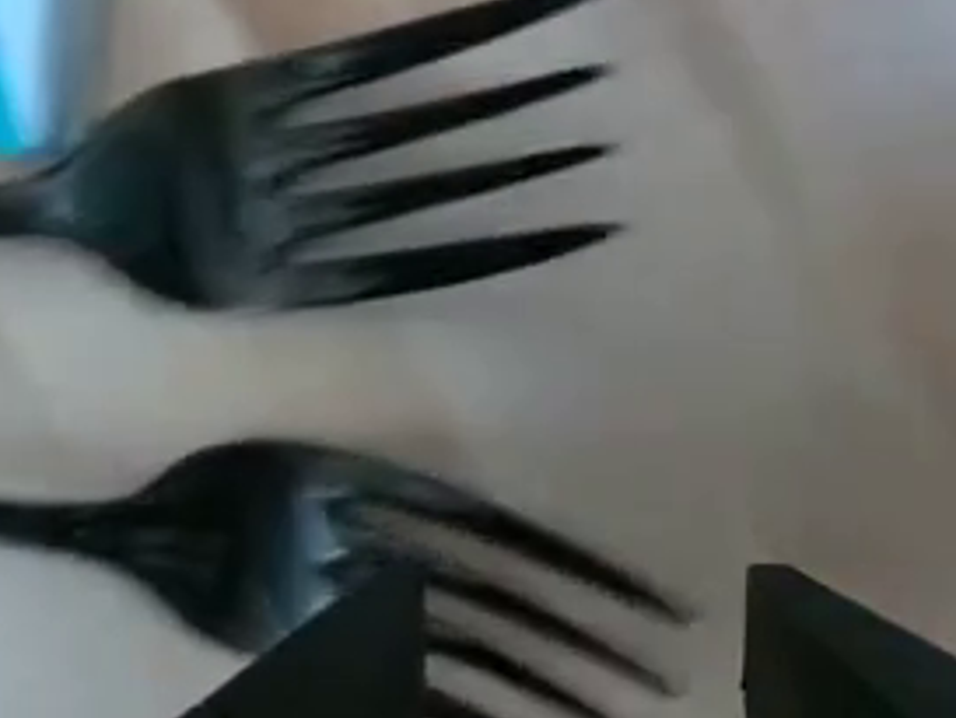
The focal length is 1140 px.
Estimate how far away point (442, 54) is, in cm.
11.3
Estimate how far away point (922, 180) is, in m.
0.103
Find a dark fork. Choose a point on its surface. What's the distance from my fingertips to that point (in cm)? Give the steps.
Where the fingertips would meet: at (594, 608), depth ≈ 10.9 cm
Dark fork: at (180, 197), depth ≈ 12.0 cm
Ahead = object depth - fingertip depth = 12.0 - 10.9 = 1.1 cm
Right of the fingertips ≈ -4.3 cm
Down from the fingertips ≈ -4.1 cm
Distance = sqrt(ahead^2 + right^2 + down^2) = sqrt(1.1^2 + (-4.3)^2 + (-4.1)^2) = 6.0 cm
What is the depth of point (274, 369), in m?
0.123
